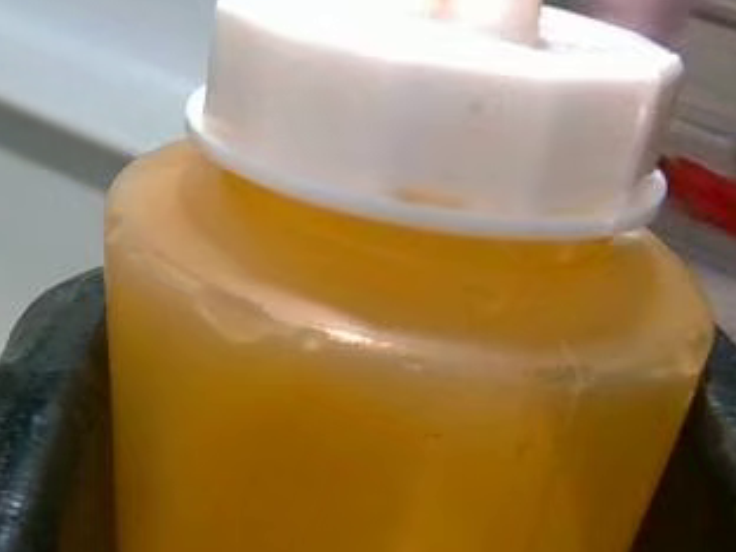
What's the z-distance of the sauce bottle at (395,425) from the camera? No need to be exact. ~61mm.
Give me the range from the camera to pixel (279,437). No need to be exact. ~62mm.
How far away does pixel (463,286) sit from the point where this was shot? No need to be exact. ~63mm.
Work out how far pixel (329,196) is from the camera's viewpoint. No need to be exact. ~61mm.
